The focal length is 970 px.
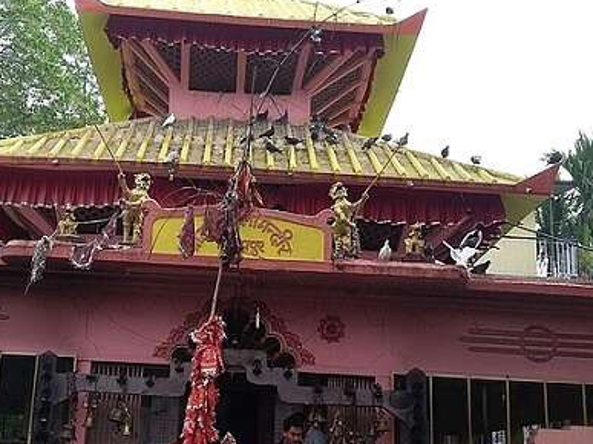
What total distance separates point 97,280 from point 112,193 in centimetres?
126

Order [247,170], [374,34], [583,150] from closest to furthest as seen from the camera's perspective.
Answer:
[247,170] → [374,34] → [583,150]

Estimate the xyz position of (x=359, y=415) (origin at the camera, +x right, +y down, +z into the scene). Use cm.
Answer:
(63, 196, 990)

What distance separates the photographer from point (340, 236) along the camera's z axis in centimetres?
975

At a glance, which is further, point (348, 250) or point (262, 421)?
point (262, 421)

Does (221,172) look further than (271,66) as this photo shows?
No

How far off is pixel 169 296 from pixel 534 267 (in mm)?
22174

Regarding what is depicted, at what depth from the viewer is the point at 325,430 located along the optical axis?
32.1 feet

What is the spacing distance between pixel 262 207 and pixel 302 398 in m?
1.98

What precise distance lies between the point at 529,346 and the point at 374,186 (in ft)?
7.79

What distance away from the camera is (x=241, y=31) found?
12282 mm

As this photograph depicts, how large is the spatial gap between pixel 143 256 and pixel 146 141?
2766 millimetres

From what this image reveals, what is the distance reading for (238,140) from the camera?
1173 centimetres

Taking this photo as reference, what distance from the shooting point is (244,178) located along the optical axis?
8747 millimetres

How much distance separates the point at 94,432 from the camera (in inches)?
387

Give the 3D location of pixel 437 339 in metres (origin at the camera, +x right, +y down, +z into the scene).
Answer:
(1.47, 1.22, 10.27)

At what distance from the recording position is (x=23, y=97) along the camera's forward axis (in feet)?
77.4

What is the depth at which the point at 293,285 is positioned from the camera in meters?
10.1

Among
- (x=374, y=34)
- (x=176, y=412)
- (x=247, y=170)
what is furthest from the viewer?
(x=374, y=34)

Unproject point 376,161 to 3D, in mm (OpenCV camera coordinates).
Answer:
(937, -716, 11575)

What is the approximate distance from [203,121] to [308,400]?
5.02 metres

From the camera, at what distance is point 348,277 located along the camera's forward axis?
9552 millimetres

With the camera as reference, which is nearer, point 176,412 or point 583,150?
point 176,412
